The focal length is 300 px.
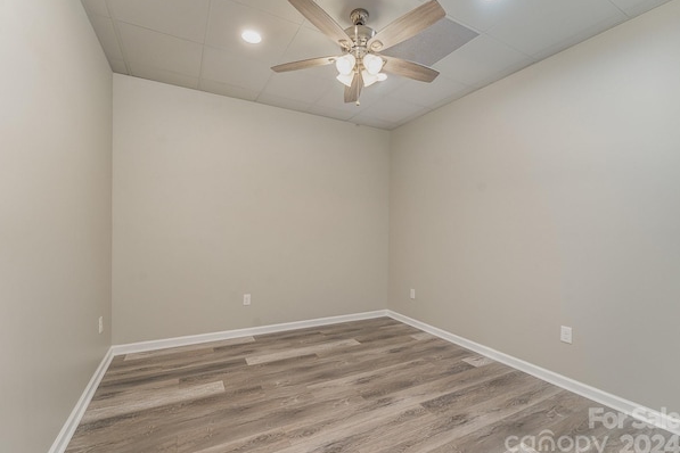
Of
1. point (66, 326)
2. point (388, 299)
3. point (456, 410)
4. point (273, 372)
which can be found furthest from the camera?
point (388, 299)

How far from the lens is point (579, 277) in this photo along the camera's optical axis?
86.8 inches

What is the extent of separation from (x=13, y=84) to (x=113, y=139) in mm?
1797

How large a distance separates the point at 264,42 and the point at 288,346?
275cm

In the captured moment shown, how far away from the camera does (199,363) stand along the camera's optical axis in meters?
2.60

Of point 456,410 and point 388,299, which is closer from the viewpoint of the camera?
point 456,410

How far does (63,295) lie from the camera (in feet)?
5.29

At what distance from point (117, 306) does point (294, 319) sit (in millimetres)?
1762

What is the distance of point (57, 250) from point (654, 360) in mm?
3535

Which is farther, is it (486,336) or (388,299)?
(388,299)

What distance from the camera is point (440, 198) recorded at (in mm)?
3409

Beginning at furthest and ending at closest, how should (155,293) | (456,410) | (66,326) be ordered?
1. (155,293)
2. (456,410)
3. (66,326)

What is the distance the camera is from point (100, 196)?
2.37 meters

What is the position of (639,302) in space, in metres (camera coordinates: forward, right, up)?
(1.91, 1.96, -0.50)

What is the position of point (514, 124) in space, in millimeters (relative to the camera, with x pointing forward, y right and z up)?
(2675, 1576, 917)

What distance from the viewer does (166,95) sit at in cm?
298

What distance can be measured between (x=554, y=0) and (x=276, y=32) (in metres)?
1.81

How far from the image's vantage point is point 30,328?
127 centimetres

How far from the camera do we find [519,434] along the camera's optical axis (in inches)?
67.5

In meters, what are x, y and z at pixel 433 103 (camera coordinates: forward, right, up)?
(3.32, 1.05, 1.38)

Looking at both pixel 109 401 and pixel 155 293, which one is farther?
pixel 155 293

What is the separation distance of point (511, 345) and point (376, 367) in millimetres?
1241

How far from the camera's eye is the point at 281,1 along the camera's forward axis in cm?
189
